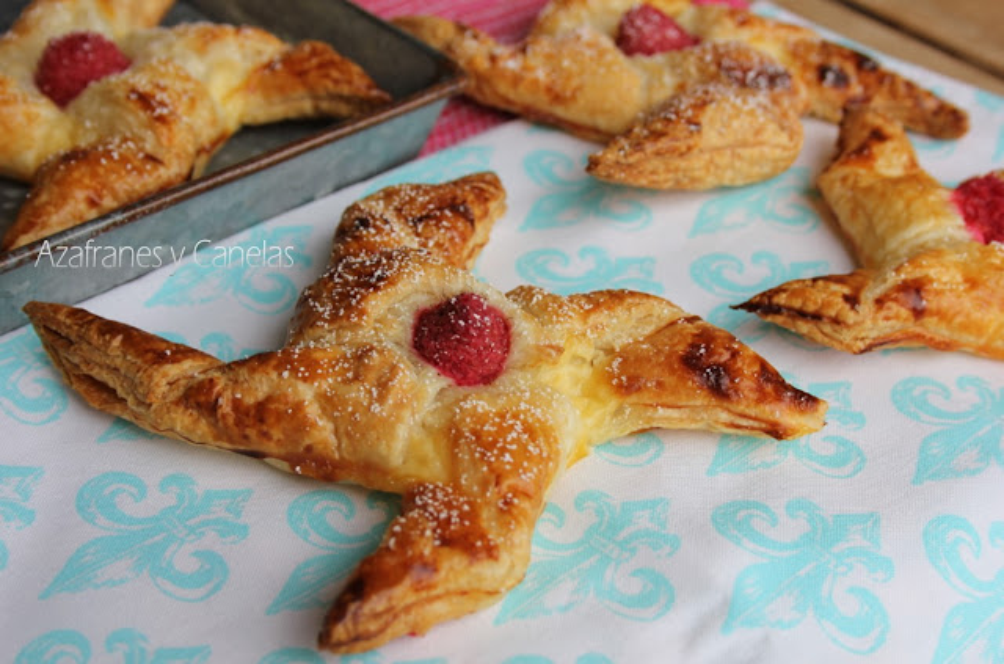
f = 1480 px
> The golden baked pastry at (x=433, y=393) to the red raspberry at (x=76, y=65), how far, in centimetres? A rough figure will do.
13cm.
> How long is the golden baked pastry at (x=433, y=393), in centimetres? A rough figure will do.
13cm.
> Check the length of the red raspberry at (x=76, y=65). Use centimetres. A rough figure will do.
2cm.
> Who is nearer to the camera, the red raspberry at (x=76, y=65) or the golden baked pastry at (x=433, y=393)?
The golden baked pastry.
